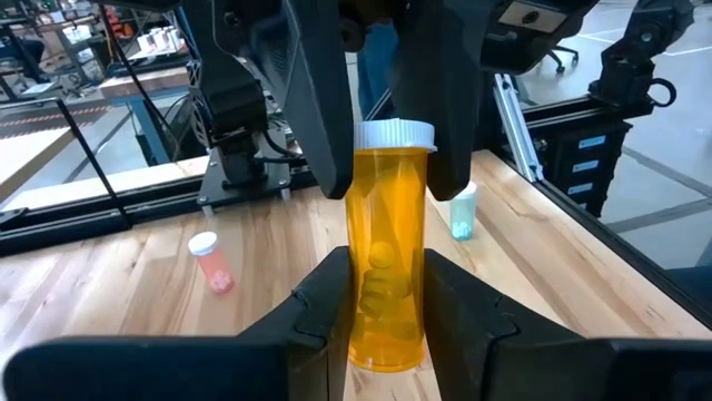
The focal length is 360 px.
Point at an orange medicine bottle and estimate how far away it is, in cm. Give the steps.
Position in the image: (394, 146)
Endpoints: (379, 371), (393, 120)
Span in the image = sqrt((393 - 379)^2 + (371 - 120)^2) = 251 px
Real span: about 6.3 cm
Depth = focal length * real span / span in the image = 360 * 6.3 / 251 = 9.0 cm
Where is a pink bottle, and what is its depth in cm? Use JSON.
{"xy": [204, 248], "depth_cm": 33.0}
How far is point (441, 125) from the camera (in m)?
0.105
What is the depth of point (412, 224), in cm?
9.1
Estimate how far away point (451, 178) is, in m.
0.102
